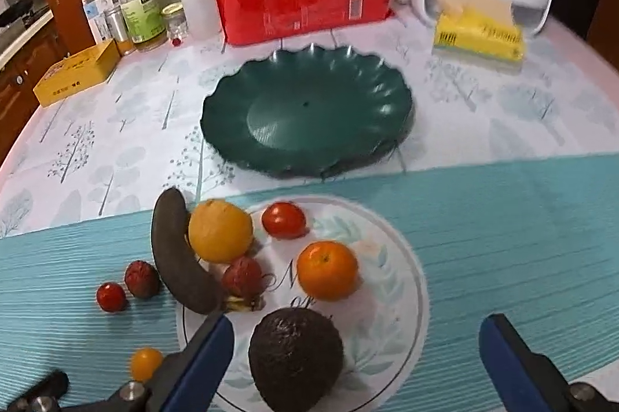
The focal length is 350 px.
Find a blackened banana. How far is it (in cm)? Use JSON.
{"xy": [182, 251], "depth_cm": 26.3}
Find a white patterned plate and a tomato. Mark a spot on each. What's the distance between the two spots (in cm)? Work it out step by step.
White patterned plate: pixel (402, 286), depth ~ 27.5 cm
Tomato: pixel (284, 219), depth ~ 28.4 cm
Gap in the image plane ~ 10.8 cm
Depth gap = 28.4 - 27.5 = 0.9 cm
Distance = sqrt(gap in the image plane**2 + depth gap**2) = sqrt(10.8**2 + 0.9**2) = 10.8 cm
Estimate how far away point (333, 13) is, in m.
0.506
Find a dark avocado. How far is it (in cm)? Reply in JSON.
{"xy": [296, 363], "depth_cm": 19.2}
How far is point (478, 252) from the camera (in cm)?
29.2
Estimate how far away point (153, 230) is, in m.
0.271
